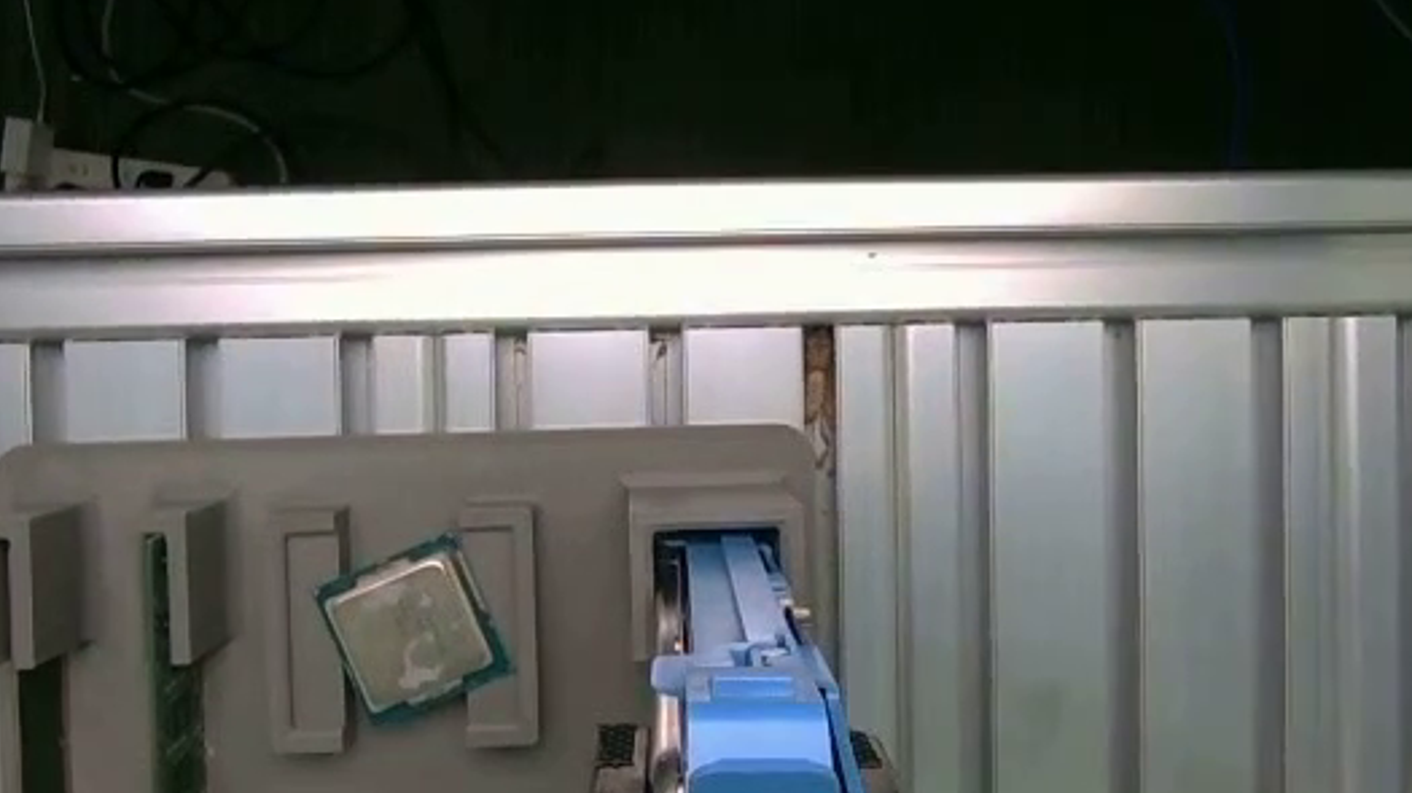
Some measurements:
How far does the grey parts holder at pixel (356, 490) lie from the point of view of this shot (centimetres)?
Looks like 26.4 centimetres.
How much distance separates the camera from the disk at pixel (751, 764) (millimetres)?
The camera is 118 millimetres from the disk at pixel (751, 764).
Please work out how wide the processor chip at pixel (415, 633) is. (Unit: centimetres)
Around 3.6 centimetres across.
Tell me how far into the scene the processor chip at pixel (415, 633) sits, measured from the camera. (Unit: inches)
Somewhere near 10.0 inches.
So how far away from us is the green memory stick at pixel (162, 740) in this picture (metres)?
I'd say 0.248 metres.
